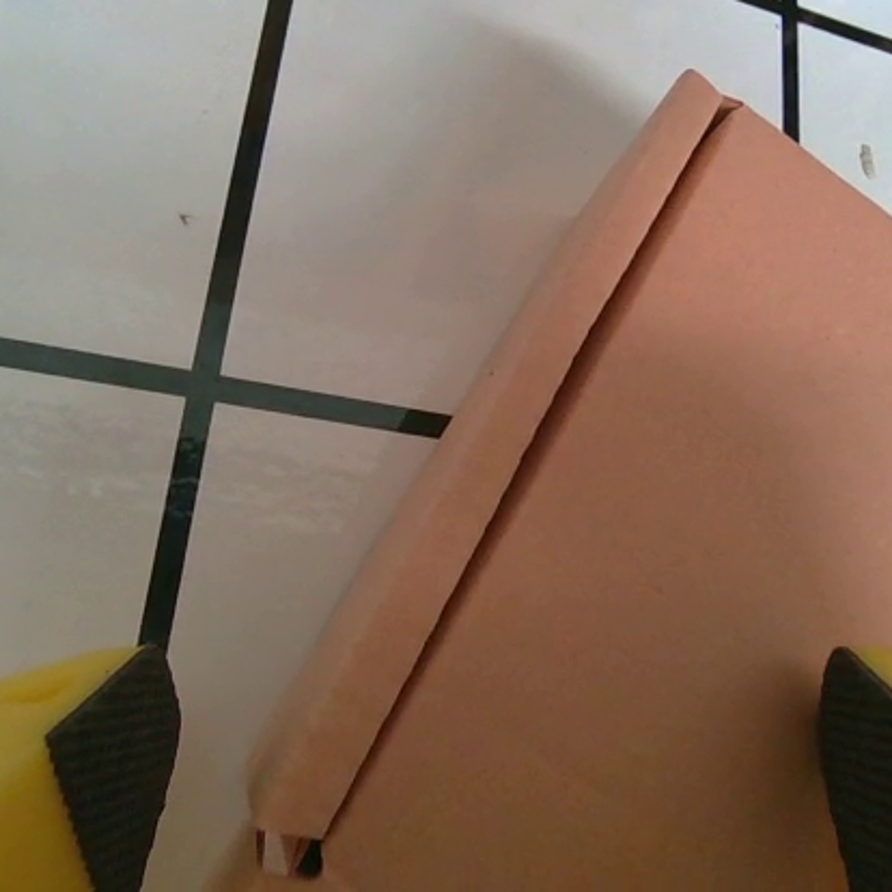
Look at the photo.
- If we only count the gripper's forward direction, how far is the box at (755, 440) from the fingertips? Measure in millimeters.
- Estimated 15 mm.
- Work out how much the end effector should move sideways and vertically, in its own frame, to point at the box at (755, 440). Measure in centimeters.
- Move 3.0 cm right and 2.3 cm up.
